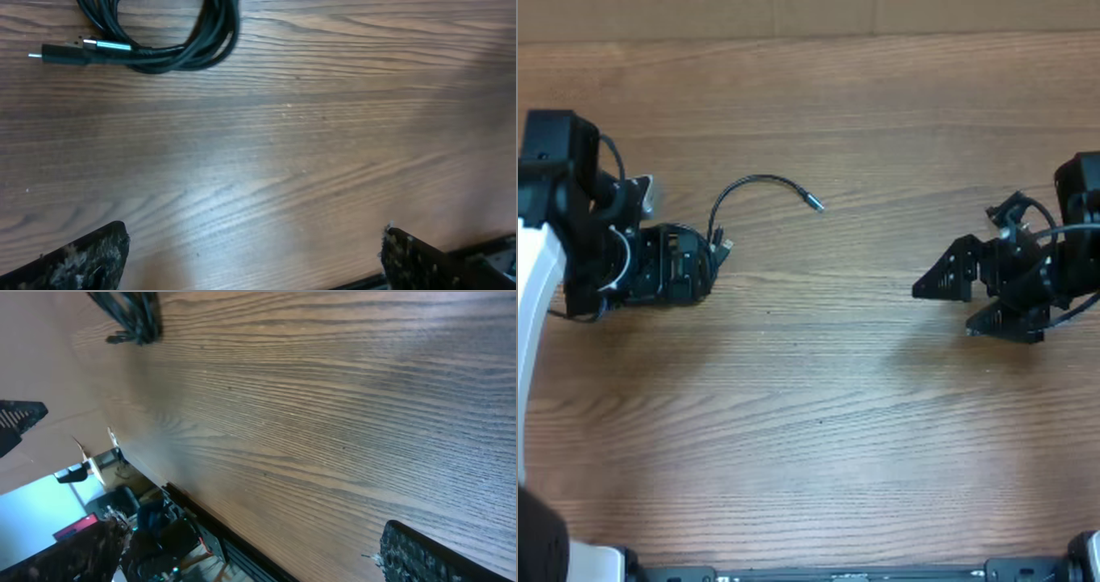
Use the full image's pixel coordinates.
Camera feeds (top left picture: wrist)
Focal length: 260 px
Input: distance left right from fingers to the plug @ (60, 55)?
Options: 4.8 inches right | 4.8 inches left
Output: 4.8 inches left
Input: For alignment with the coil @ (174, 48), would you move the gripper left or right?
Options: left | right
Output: left
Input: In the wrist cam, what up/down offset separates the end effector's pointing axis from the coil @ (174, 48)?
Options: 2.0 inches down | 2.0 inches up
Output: 2.0 inches up
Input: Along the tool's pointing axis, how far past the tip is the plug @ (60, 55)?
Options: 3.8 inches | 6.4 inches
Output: 3.8 inches
